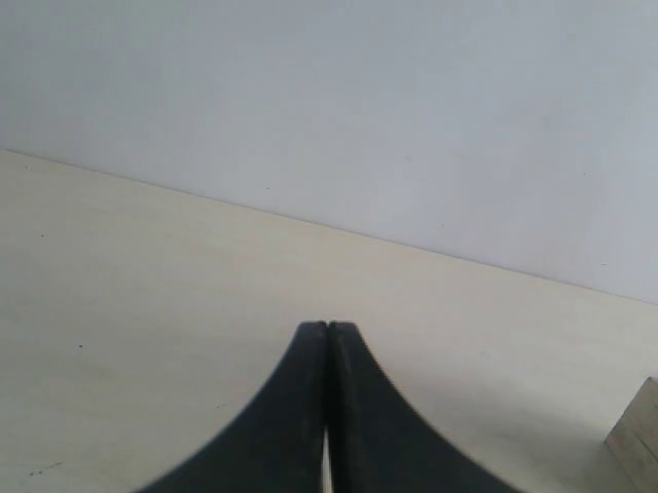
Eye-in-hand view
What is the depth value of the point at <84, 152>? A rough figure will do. 68cm from the camera.
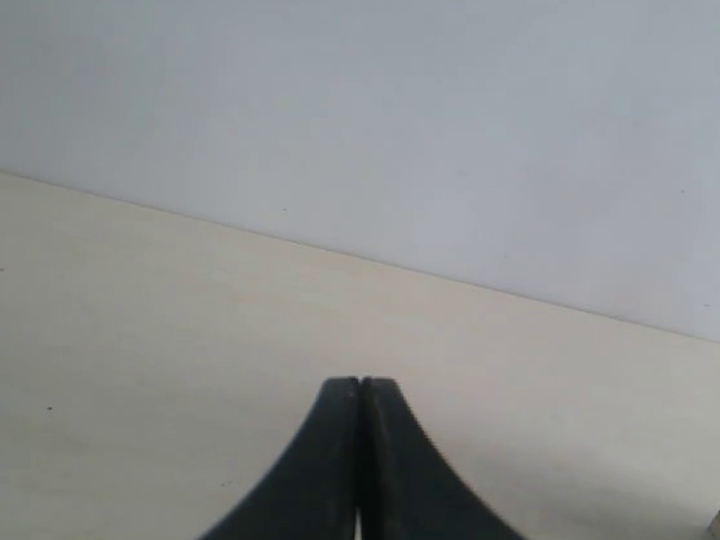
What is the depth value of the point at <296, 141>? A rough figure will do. 66cm from the camera.
